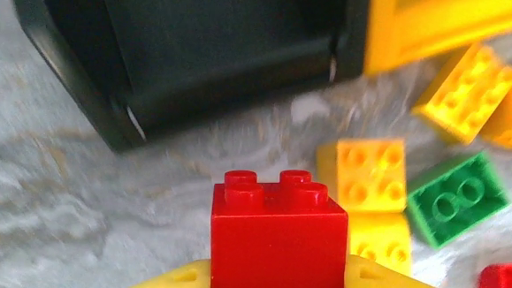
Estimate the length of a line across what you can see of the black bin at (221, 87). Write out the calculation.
Physical size ≈ 11.3 cm
Edge pixels: (34, 43), (338, 43)
Size in pixels = 338 − 34 = 304 px
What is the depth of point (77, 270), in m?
0.175
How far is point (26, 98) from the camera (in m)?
0.177
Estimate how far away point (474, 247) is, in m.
0.200
